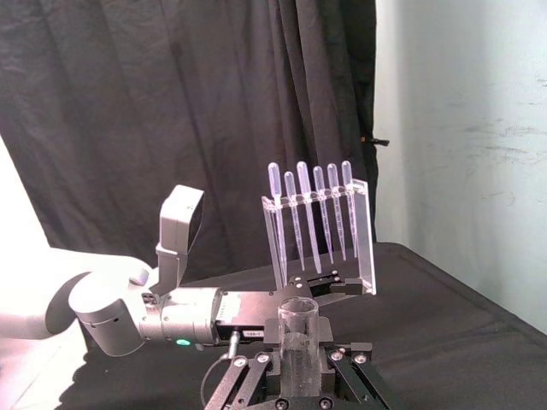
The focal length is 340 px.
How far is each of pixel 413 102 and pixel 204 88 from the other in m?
0.663

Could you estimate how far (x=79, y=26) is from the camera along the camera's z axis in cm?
103.8

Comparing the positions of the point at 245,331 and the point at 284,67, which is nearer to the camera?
the point at 245,331

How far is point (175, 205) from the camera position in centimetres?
25.5

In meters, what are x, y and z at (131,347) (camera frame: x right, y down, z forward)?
(-0.152, 0.143, 0.349)

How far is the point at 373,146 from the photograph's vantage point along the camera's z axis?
3.704ft

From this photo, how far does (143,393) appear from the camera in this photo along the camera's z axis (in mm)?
426

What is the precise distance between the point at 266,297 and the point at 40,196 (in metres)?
1.179

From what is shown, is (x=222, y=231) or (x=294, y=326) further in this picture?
(x=222, y=231)

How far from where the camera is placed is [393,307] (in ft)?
1.690

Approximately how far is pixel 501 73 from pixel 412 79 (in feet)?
1.117

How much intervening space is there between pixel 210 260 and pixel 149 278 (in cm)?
93.5

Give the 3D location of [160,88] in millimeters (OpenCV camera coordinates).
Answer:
(-378, -396, 1086)

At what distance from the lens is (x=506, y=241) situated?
785mm

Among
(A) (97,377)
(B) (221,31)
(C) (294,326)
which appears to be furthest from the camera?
(B) (221,31)

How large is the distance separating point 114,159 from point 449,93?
1.053 meters

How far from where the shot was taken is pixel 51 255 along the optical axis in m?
0.391

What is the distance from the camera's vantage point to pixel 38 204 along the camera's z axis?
3.880ft

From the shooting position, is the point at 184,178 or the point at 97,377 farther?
the point at 184,178

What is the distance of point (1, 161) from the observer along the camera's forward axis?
1.139 meters

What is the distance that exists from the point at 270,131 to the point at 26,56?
814 millimetres

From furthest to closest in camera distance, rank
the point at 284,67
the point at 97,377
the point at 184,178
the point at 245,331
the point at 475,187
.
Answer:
1. the point at 184,178
2. the point at 284,67
3. the point at 475,187
4. the point at 97,377
5. the point at 245,331

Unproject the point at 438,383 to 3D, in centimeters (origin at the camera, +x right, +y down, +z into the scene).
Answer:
(17.7, 19.0, 36.4)
